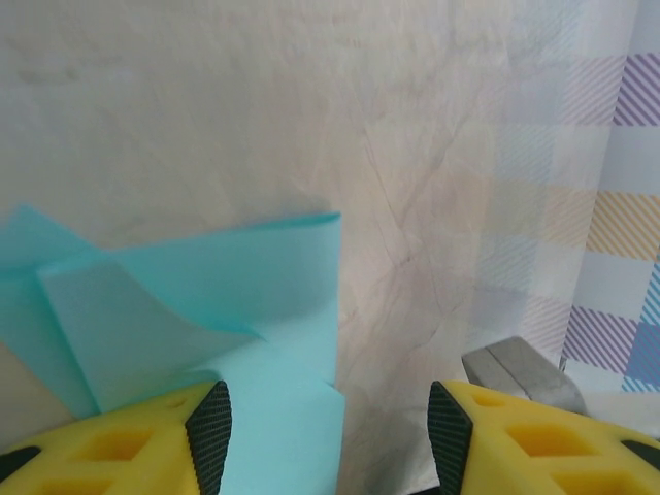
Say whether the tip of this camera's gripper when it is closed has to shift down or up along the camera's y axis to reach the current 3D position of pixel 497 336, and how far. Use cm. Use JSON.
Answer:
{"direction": "down", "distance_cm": 2.7}

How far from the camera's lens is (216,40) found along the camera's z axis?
7.8 centimetres

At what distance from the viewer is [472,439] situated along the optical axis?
67mm

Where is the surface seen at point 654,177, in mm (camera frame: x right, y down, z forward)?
(430, -92, 521)

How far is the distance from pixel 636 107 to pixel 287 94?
0.61m

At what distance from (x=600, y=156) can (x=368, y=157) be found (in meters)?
0.47

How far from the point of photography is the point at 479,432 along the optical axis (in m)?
0.07

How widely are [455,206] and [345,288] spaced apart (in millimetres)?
80

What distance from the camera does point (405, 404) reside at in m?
0.19

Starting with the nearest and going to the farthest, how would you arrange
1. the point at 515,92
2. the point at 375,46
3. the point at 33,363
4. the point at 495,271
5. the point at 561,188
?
the point at 33,363
the point at 375,46
the point at 515,92
the point at 495,271
the point at 561,188

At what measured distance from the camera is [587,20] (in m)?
0.29

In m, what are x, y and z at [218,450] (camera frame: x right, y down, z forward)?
(-0.022, 0.042, 0.085)

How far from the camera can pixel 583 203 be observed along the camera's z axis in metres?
0.44

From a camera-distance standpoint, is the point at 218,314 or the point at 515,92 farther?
the point at 515,92

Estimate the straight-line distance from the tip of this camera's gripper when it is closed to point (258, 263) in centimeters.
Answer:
3.6

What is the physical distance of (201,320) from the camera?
0.09m

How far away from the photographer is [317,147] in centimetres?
10.6

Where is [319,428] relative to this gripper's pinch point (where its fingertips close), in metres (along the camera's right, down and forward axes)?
(-0.002, 0.025, 0.042)

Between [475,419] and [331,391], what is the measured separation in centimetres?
7.3

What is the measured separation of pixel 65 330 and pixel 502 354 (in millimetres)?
131

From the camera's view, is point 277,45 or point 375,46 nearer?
point 277,45

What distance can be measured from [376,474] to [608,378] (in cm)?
59.0

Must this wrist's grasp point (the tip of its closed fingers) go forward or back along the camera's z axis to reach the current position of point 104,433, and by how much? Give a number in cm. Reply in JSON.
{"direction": "back", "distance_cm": 2.4}

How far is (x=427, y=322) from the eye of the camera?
0.18m

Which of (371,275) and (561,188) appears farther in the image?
(561,188)

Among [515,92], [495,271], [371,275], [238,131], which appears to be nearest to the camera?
[238,131]

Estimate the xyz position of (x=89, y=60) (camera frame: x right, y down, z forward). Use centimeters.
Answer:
(-3.7, -3.0, 6.3)
